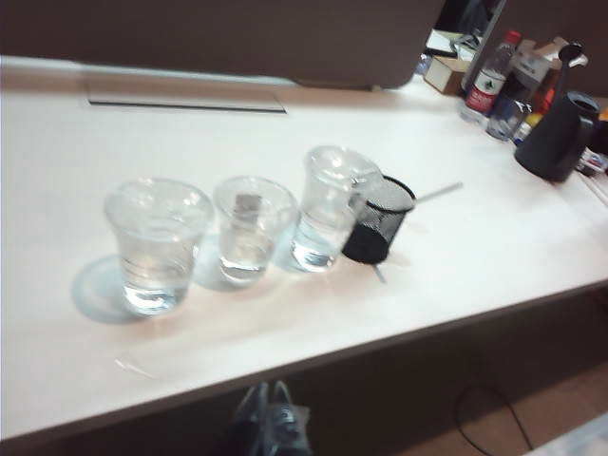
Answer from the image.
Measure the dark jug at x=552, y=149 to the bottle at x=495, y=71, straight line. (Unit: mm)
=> 286 mm.
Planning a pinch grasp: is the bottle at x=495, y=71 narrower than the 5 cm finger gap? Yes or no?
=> No.
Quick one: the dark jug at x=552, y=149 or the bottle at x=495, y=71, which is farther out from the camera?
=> The bottle.
